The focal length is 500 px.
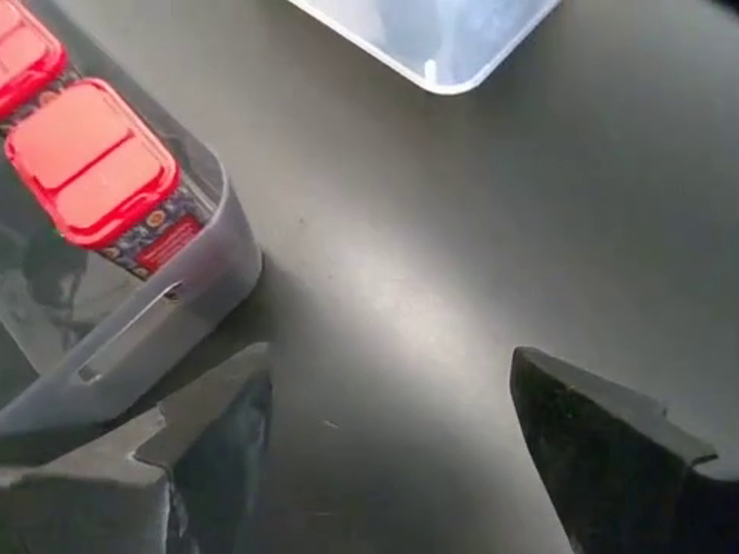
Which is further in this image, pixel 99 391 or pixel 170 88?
pixel 170 88

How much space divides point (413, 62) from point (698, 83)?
0.153m

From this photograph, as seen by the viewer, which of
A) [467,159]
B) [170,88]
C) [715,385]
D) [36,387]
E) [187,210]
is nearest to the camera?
[36,387]

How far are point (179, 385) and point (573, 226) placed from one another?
0.693 ft

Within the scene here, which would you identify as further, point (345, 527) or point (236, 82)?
point (236, 82)

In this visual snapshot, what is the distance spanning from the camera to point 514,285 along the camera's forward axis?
0.806ft

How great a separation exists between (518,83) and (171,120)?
7.53 inches

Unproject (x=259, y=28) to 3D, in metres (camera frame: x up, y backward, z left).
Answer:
(0.157, -0.312, 0.070)

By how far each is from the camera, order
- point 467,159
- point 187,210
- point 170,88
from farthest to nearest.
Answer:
1. point 170,88
2. point 467,159
3. point 187,210

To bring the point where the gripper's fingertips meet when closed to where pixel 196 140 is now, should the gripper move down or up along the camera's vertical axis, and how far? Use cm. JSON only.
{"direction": "up", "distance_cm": 7.0}

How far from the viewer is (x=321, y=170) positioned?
0.903ft

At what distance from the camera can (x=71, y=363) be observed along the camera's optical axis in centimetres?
16.6

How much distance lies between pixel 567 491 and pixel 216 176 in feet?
0.528

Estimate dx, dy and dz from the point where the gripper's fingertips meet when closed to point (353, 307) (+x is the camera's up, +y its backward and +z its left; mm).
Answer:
(4, -139, 14)

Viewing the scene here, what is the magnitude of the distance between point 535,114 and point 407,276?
0.116m

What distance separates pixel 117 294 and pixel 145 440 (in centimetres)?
22.2

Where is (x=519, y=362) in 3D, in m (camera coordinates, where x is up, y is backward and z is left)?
(-0.018, -0.107, -0.032)

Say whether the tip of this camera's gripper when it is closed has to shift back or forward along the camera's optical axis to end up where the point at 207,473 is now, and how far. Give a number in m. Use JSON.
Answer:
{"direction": "back", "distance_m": 0.041}

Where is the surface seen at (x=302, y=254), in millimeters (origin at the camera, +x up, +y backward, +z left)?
(12, -260, 35)

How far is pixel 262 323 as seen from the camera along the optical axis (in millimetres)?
249

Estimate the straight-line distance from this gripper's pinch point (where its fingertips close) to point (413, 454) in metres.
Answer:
0.131

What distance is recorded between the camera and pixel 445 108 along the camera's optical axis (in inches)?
11.09

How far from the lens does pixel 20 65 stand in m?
0.200

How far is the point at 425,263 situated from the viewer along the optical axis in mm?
253

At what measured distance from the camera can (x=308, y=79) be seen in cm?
29.6

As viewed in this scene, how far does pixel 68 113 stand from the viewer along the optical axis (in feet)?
0.615

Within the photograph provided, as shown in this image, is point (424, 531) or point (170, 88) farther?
point (170, 88)
